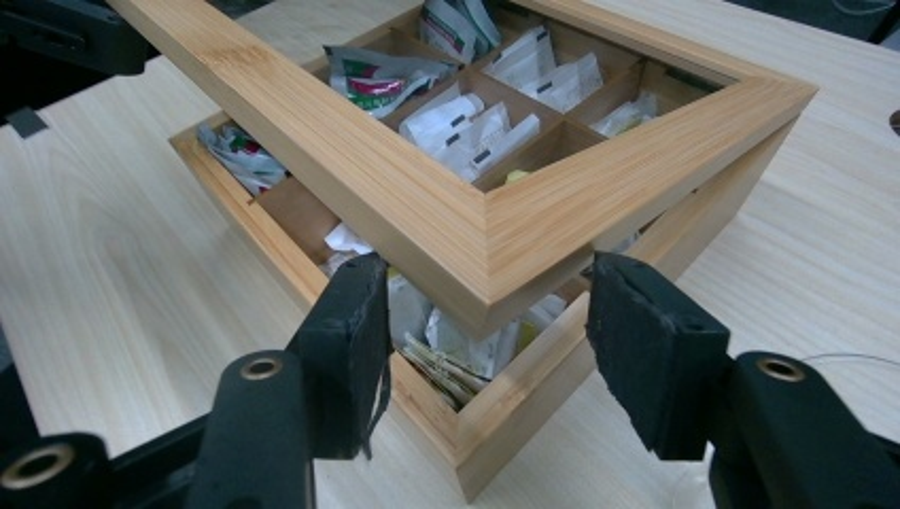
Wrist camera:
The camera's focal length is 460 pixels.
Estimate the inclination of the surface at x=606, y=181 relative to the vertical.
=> approx. 73°
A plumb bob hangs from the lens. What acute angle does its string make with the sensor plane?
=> approx. 54°
